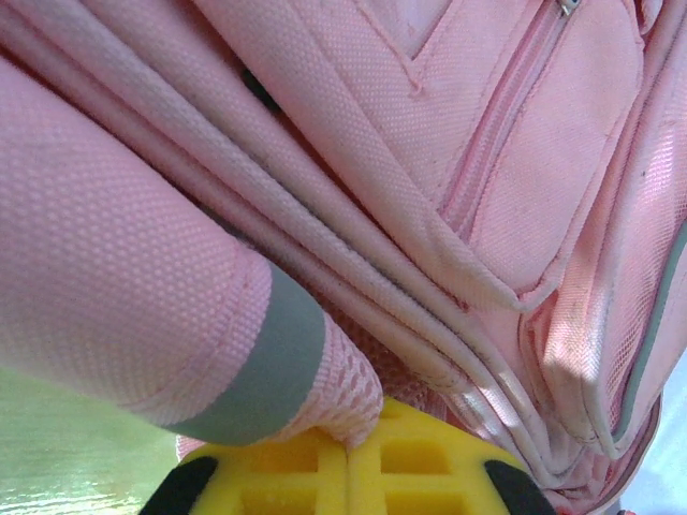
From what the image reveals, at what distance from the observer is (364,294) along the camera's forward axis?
7.8 centimetres

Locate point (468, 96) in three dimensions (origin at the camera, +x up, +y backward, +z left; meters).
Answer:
(0.033, -0.087, -0.026)

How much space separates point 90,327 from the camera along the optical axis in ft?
0.14

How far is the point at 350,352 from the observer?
0.06 meters

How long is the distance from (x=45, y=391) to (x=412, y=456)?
10.4 centimetres

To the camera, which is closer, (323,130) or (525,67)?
(323,130)

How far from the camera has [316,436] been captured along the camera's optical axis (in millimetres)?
70

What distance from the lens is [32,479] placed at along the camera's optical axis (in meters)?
0.12

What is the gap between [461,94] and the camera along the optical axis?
85 mm

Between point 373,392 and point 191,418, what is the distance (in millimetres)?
28

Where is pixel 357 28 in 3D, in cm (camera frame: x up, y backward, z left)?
(3.7, -6.8, -0.2)

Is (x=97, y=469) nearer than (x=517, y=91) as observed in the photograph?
No

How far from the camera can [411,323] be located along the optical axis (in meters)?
0.08

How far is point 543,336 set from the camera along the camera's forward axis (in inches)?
4.32

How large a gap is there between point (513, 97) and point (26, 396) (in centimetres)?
14.5

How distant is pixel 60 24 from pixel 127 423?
0.12m

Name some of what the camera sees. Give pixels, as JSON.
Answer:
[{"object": "grey band", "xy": [268, 365]}]

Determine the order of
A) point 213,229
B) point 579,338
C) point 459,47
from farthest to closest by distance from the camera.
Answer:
point 579,338
point 459,47
point 213,229
